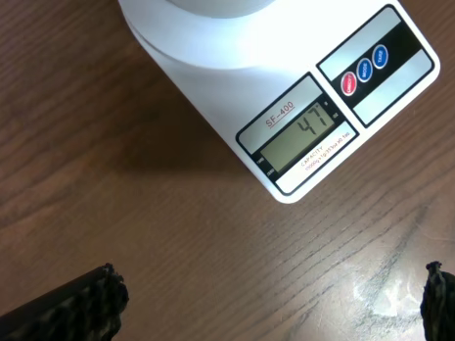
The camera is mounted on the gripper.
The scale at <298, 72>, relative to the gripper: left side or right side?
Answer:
Right
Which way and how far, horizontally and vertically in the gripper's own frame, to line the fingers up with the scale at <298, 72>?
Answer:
Right by 1.5 centimeters / up by 4.1 centimeters
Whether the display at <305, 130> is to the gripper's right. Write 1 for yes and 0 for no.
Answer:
1
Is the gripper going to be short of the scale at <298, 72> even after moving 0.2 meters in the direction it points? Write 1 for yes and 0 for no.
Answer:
0
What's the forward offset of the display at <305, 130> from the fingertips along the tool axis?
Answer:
13.8 centimeters
